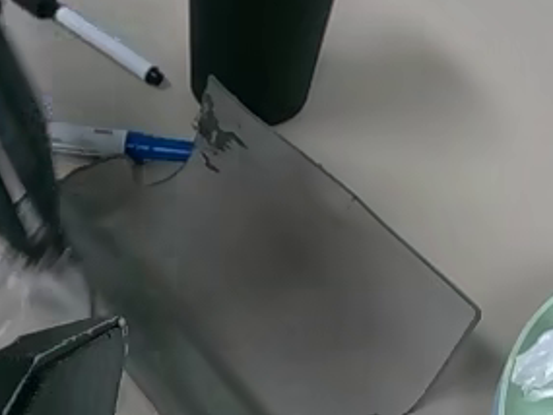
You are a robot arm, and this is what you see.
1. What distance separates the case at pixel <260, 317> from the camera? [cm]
29.5 centimetres
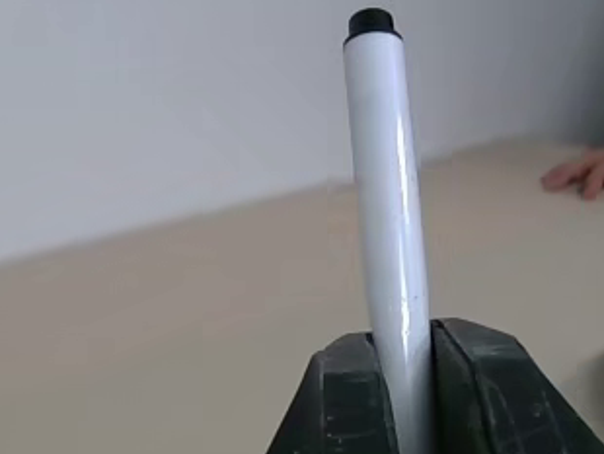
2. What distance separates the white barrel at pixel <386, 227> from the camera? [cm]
9.5 centimetres
